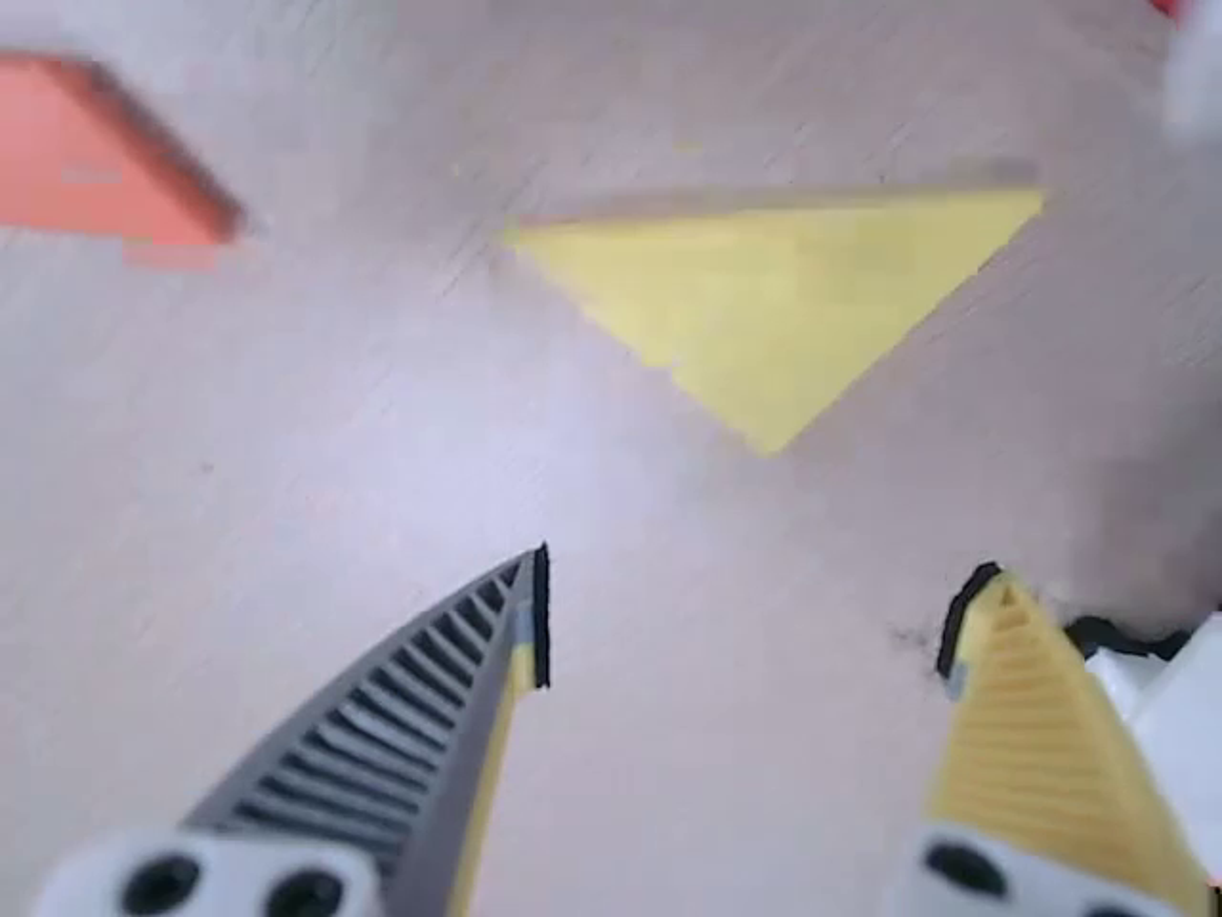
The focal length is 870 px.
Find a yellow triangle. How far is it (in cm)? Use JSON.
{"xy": [783, 295], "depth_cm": 16.2}
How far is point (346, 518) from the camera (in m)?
0.173
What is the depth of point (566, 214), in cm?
15.1
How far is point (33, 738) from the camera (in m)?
0.190
